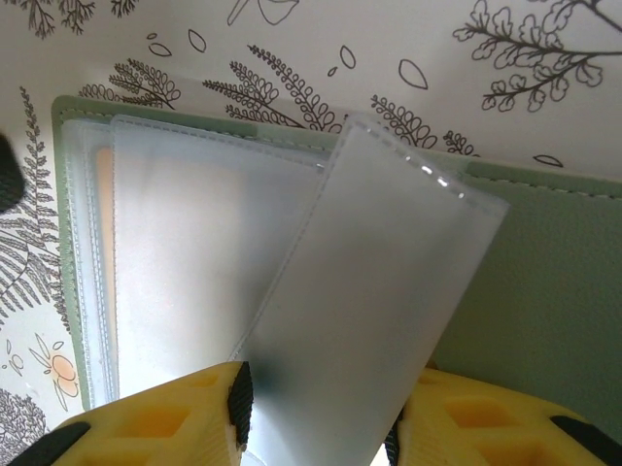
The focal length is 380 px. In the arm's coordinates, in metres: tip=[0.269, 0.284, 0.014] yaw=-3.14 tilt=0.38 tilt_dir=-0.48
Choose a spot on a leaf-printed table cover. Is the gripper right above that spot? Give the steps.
Leaf-printed table cover: pixel (408, 49)
Spot straight below the gripper: (318, 377)
Error right in the picture ~ 0.018 m
Error up in the picture ~ 0.073 m
Picture right, in the arm's axes = (cos(yaw), sin(yaw)) = (cos(-3.14), sin(-3.14)) = (-1.000, -0.002)
Picture up, in the arm's axes = (-sin(yaw), cos(yaw)) = (0.002, -1.000)
Move = error right * picture right + error up * picture up = 0.018 * (-1.000, -0.002) + 0.073 * (0.002, -1.000) = (-0.018, -0.073) m
New position = tip + move = (0.269, 0.284) + (-0.018, -0.073) = (0.251, 0.211) m
Length of the move = sqrt((-0.018)**2 + (-0.073)**2) = 0.075 m
Lined up (within 0.02 m)? 0.075 >= 0.02, so no
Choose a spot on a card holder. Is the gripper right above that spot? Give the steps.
Card holder: pixel (544, 291)
Spot straight below the gripper: (318, 377)
Error right in the picture ~ 0.045 m
Error up in the picture ~ 0.029 m
Picture right, in the arm's axes = (cos(yaw), sin(yaw)) = (cos(-3.14), sin(-3.14)) = (-1.000, -0.002)
Picture up, in the arm's axes = (-sin(yaw), cos(yaw)) = (0.002, -1.000)
Move = error right * picture right + error up * picture up = 0.045 * (-1.000, -0.002) + 0.029 * (0.002, -1.000) = (-0.045, -0.029) m
New position = tip + move = (0.269, 0.284) + (-0.045, -0.029) = (0.224, 0.255) m
Length of the move = sqrt((-0.045)**2 + (-0.029)**2) = 0.054 m
Lined up (within 0.02 m)? 0.054 >= 0.02, so no
